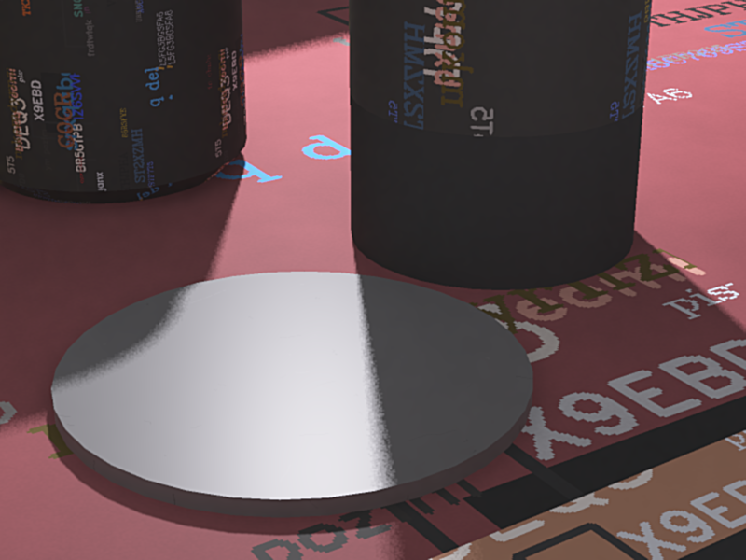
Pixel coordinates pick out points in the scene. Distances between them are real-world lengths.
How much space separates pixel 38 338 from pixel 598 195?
0.14 metres

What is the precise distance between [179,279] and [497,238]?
0.264ft

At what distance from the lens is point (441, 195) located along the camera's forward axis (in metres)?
0.37

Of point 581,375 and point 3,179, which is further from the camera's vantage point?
point 3,179

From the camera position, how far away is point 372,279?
37.3 cm

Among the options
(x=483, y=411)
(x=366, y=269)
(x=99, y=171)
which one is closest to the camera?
(x=483, y=411)

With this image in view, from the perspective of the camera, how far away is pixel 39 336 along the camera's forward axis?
35.4 centimetres

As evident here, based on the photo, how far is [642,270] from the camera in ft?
1.27

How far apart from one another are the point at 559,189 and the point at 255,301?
78 millimetres

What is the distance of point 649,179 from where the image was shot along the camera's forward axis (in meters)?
0.45

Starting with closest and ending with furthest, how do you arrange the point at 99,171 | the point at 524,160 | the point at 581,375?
1. the point at 581,375
2. the point at 524,160
3. the point at 99,171

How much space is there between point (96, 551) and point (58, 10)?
17.6cm

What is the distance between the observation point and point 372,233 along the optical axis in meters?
0.39

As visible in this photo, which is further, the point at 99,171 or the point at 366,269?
the point at 99,171

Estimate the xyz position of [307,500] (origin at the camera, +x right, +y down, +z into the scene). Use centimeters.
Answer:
(-1.2, 4.1, 28.4)

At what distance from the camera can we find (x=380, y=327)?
0.35m

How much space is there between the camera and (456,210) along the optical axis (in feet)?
1.21

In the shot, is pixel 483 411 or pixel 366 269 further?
pixel 366 269

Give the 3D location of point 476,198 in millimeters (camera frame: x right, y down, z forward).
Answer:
(25, -20, 367)

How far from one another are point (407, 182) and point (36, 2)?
11.2cm

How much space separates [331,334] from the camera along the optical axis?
34.6 centimetres

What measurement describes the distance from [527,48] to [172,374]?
0.11 metres

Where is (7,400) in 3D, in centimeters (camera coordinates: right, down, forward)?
(-7.8, 2.6, 32.6)
